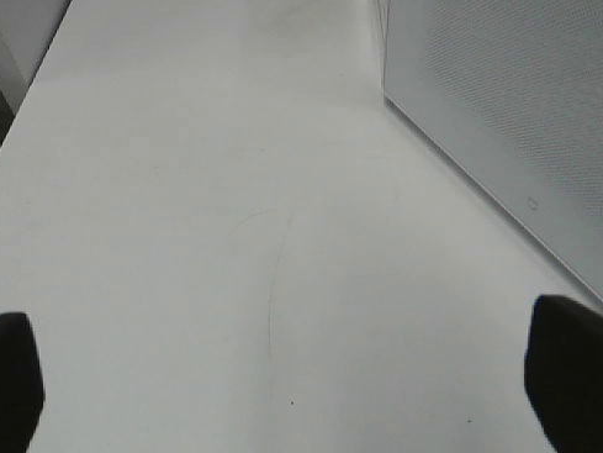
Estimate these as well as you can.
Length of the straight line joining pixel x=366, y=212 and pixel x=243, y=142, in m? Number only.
0.133
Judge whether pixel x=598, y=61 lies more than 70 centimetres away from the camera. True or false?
False
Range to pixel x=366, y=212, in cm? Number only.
47.3
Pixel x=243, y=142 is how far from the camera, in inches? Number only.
20.9
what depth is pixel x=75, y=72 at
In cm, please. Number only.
60.9
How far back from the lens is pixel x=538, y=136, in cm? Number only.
39.3
